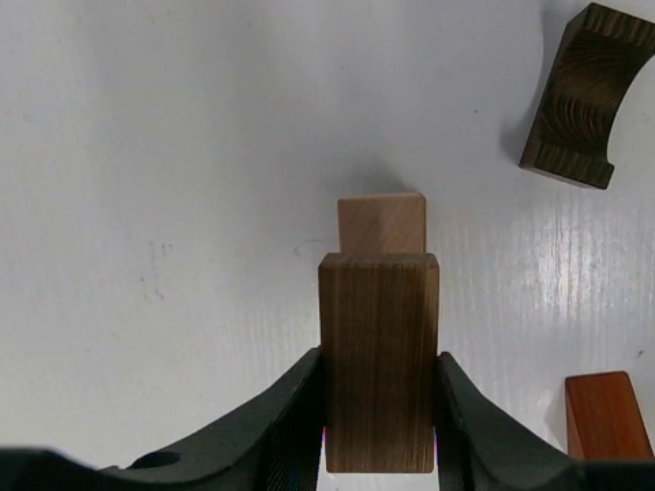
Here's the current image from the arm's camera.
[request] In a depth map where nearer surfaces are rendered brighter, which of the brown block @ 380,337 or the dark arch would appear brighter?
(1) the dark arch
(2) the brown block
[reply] (2)
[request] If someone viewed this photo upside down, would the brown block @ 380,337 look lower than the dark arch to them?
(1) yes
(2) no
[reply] (2)
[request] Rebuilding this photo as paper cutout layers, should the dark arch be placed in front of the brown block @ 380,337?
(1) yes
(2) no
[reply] (2)
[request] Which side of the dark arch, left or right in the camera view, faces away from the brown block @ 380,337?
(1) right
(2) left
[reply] (1)
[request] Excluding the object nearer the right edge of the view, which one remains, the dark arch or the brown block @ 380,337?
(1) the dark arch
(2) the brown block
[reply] (2)
